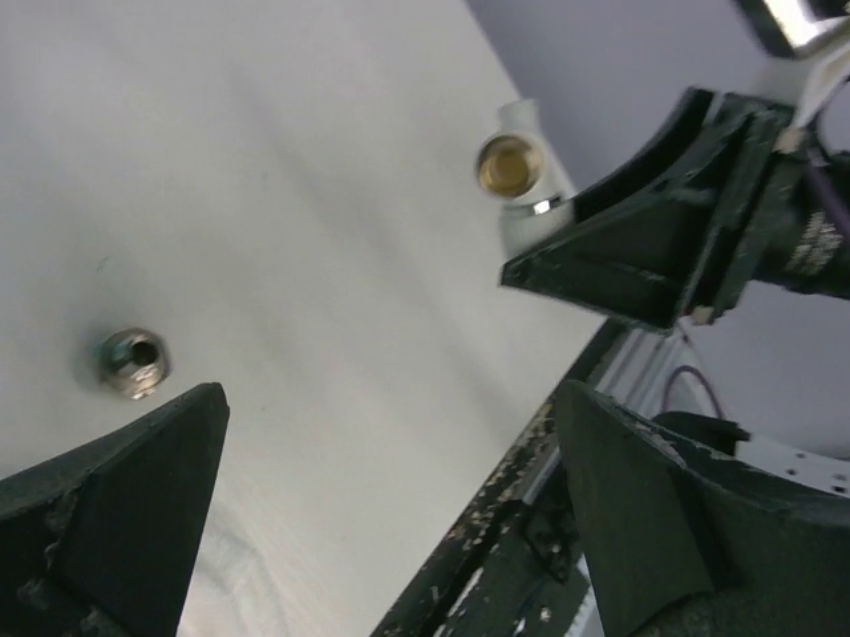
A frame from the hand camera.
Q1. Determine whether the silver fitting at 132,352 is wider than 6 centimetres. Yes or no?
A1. No

